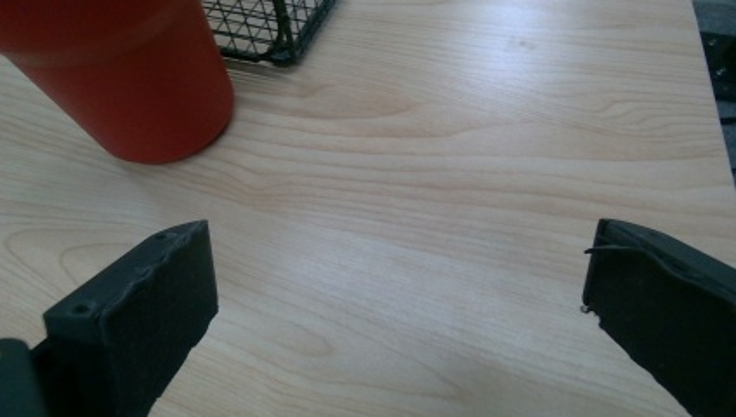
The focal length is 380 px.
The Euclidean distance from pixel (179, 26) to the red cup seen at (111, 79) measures 3.1 centimeters.
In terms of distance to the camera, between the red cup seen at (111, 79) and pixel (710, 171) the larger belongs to pixel (710, 171).
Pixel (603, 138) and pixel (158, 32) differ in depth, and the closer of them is pixel (158, 32).
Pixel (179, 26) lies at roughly 14.1 centimeters from the camera.
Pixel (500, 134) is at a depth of 18.7 centimeters.
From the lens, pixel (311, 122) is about 19.6 centimeters away.
